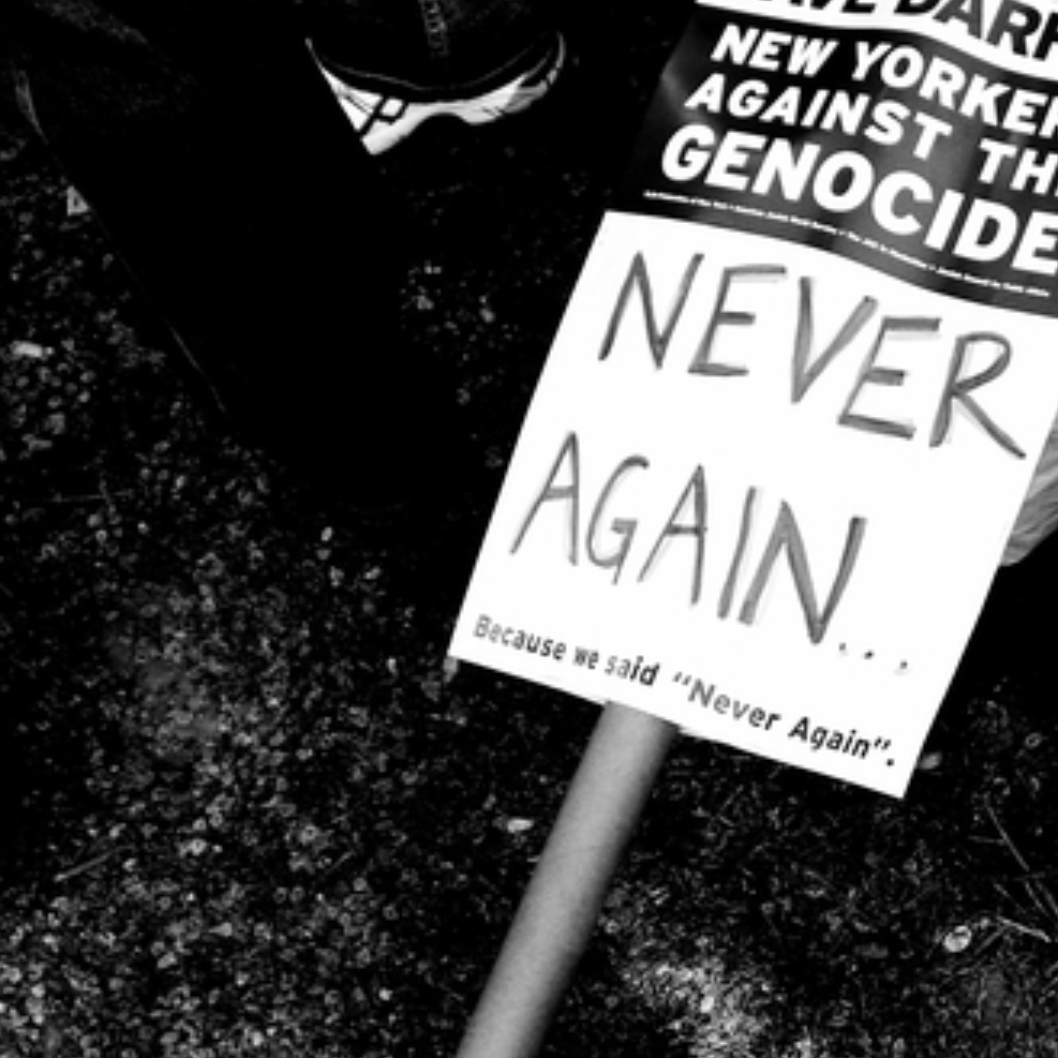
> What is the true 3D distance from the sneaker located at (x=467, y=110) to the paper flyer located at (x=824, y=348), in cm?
52.2
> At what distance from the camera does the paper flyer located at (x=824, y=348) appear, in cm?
124.6
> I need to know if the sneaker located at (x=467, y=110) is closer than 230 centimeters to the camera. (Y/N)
Y.
